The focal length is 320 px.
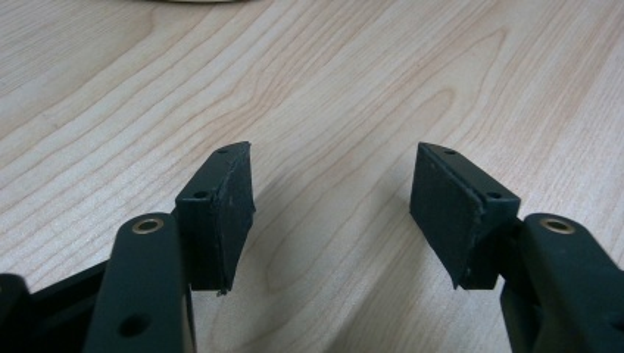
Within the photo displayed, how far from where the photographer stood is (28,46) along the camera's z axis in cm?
14.0

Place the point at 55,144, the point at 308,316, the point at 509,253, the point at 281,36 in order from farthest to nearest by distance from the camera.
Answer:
the point at 281,36
the point at 55,144
the point at 308,316
the point at 509,253

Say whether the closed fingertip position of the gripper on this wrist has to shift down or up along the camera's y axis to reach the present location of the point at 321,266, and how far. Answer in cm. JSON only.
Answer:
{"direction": "down", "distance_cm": 2.6}

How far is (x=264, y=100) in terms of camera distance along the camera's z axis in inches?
5.03

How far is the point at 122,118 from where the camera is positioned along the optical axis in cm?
12.4

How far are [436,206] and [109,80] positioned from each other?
0.444ft

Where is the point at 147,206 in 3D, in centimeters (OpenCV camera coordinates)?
(-5.6, 1.0, 10.8)

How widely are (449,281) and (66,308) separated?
0.10 meters

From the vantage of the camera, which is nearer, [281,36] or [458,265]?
[458,265]

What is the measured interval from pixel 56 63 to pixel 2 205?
65 mm

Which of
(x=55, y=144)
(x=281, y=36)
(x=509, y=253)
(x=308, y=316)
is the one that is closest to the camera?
(x=509, y=253)

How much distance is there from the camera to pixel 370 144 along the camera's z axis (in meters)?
0.12

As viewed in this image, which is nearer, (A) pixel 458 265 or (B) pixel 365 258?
(A) pixel 458 265

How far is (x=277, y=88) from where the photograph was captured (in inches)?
5.15

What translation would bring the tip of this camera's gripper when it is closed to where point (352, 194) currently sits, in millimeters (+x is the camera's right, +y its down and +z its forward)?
(4, 4, -1)

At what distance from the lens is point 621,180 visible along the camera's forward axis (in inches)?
4.48

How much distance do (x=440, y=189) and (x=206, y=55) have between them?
11.3cm

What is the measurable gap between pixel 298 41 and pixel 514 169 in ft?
0.34

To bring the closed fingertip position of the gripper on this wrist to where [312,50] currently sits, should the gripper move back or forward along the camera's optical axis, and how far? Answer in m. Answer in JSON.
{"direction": "forward", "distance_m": 0.029}

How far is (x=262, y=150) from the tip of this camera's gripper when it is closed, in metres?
0.03

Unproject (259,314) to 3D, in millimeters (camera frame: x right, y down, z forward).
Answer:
(-15, 40, 93)

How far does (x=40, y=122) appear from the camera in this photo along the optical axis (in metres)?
0.12

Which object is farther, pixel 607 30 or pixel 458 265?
pixel 607 30

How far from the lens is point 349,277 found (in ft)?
0.32

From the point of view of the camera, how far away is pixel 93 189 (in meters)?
0.11

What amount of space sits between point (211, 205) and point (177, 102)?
0.08m

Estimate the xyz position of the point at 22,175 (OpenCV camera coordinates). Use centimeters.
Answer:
(-10.2, 0.0, 11.2)
